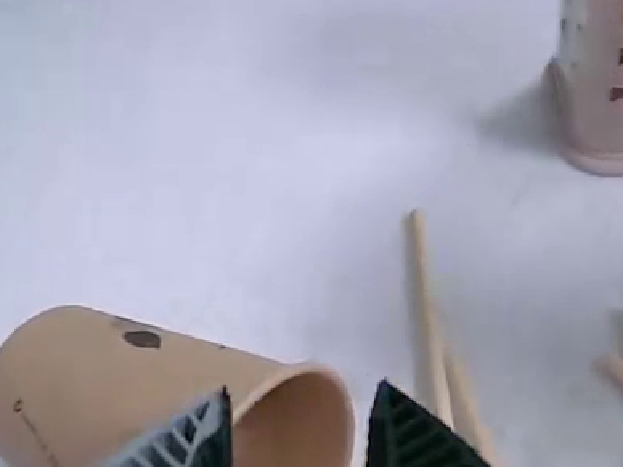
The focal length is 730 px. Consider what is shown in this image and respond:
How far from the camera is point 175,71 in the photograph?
326 mm

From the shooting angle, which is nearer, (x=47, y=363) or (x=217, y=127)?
(x=47, y=363)

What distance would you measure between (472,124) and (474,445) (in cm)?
12.4

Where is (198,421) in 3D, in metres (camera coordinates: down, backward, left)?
(0.032, -0.120, 0.019)

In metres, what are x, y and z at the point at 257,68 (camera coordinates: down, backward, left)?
(-0.071, -0.318, 0.023)

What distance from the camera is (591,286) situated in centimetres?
22.3

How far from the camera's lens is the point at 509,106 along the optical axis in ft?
0.91

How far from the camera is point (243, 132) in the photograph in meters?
0.29

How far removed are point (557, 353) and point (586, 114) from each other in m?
0.08

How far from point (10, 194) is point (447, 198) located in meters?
0.17

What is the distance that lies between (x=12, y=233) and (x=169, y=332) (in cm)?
12.0

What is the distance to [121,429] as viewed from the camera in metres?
0.15

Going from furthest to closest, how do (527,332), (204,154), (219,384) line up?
(204,154) → (527,332) → (219,384)

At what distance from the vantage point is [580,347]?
8.41 inches

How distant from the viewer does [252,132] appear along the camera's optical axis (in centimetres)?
29.2

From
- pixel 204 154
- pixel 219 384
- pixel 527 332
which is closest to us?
pixel 219 384

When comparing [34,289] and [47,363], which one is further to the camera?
[34,289]

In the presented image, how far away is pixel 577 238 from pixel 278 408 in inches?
4.28

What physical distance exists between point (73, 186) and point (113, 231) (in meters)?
0.03

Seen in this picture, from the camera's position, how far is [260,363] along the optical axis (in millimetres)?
163

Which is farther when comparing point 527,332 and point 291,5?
point 291,5

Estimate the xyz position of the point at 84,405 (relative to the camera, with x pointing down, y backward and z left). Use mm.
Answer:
(39, -163, 52)

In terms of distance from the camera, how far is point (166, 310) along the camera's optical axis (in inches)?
9.55
